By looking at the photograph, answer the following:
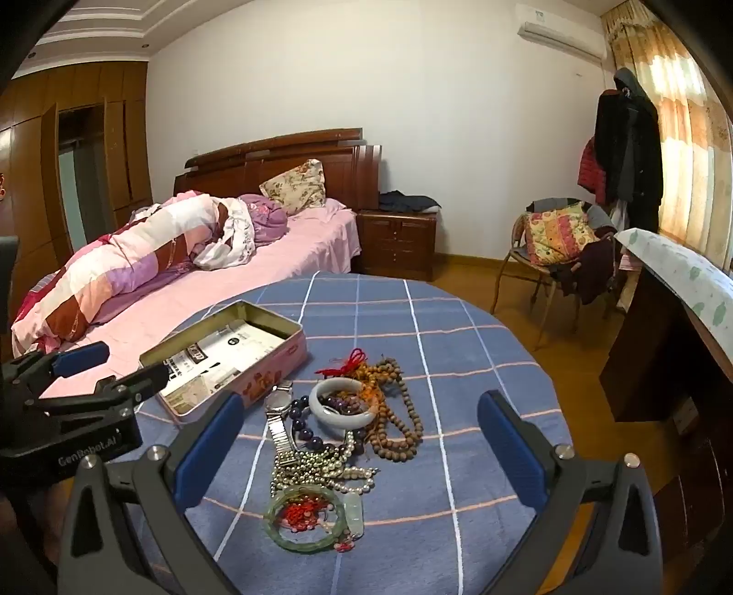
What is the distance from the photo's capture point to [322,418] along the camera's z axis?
258mm

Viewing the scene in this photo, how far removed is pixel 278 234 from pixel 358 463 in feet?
4.377

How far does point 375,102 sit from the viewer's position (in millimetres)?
1674

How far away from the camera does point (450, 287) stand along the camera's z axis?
1.845 metres

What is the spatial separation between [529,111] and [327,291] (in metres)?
2.180

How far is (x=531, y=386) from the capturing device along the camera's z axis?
0.293 metres

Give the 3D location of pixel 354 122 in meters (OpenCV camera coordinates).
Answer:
(-0.026, -1.462, 1.793)

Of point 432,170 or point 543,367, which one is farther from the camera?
point 432,170

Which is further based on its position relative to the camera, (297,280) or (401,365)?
(297,280)

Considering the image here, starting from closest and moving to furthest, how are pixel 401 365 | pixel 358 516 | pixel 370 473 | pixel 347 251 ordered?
pixel 358 516 → pixel 370 473 → pixel 401 365 → pixel 347 251

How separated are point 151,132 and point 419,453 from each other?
3.758 m

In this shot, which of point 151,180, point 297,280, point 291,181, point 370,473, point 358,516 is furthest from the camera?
point 151,180

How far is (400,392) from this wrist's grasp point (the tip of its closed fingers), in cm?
20.3

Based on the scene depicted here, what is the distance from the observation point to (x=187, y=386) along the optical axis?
31.2cm

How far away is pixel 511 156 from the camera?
164.5 cm

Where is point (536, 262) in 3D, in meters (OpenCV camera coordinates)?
(0.903, -0.259, 1.195)

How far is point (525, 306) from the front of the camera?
160.6cm

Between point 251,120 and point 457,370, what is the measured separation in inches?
101.39

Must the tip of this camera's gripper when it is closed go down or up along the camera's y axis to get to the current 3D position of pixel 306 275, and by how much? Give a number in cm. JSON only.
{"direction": "up", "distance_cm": 11.5}

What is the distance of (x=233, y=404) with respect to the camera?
0.316ft

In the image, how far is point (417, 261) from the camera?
1.869 meters

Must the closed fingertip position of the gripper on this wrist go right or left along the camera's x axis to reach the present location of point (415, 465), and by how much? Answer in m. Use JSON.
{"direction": "right", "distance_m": 0.053}

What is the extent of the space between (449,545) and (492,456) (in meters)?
0.101

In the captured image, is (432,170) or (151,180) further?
(151,180)

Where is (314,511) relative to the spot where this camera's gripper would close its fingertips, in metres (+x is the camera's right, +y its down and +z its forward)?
(-0.038, 0.129, 0.061)

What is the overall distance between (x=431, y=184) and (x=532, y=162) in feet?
2.791

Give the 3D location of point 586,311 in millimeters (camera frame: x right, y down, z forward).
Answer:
(1645, -13, 1526)
